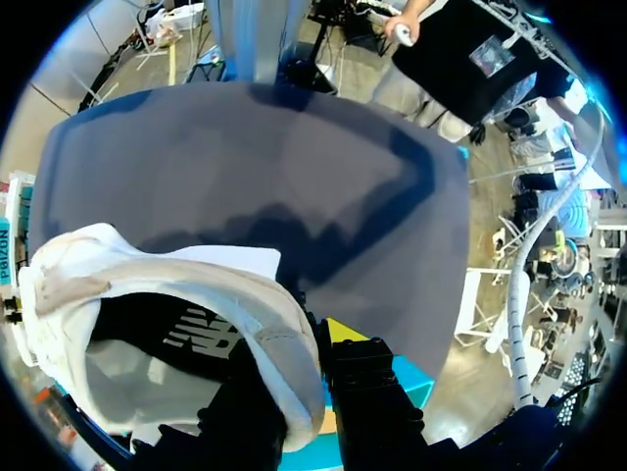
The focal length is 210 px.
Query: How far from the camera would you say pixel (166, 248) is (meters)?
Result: 0.343 m
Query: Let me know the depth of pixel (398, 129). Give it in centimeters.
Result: 46.0 cm
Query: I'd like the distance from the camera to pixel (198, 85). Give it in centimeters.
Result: 34.4 cm
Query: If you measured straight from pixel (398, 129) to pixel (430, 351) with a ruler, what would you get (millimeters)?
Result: 648 mm
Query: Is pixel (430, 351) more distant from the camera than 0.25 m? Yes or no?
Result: yes
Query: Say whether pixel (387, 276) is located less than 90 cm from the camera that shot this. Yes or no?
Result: yes
